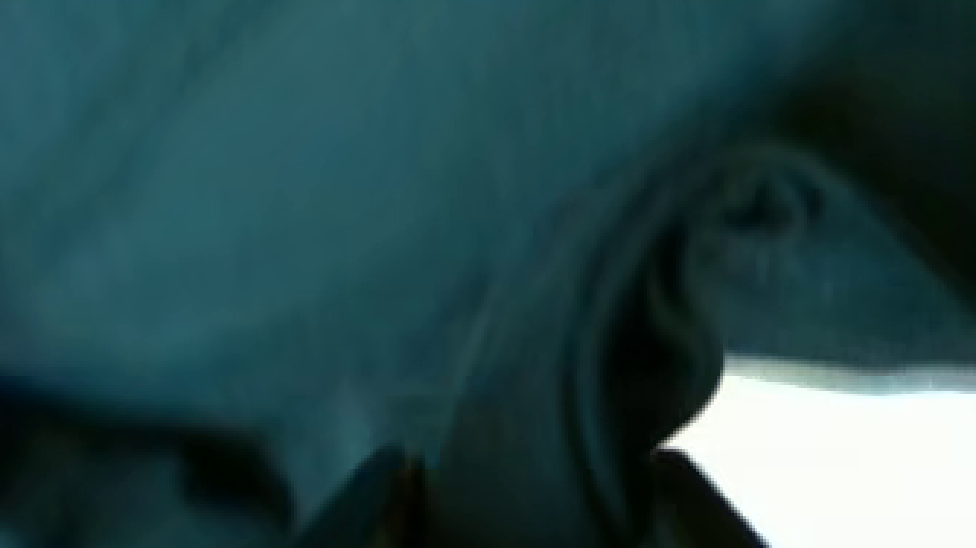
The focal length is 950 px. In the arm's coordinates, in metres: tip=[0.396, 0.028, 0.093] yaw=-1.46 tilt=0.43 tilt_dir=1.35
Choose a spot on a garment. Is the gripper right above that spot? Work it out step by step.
Garment: at (330, 39)
Going straight down, the gripper lands at: (739, 186)
Gap right in the picture ≈ -0.095 m
Gap up in the picture ≈ 0.023 m
Picture right, in the arm's axes = (cos(yaw), sin(yaw)) = (cos(-1.46), sin(-1.46)) = (0.111, -0.994)
Picture up, in the arm's axes = (-sin(yaw), cos(yaw)) = (0.994, 0.111)
Move = gap right · picture right + gap up · picture up = -0.095 · (0.111, -0.994) + 0.023 · (0.994, 0.111) = (0.012, 0.097) m
Goal = tip + move = (0.396, 0.028) + (0.012, 0.097) = (0.408, 0.125) m
Distance to move = √(0.012² + 0.097²) = 0.098 m
Lined up (within 0.02 m)? 0.098 ≥ 0.02, so no
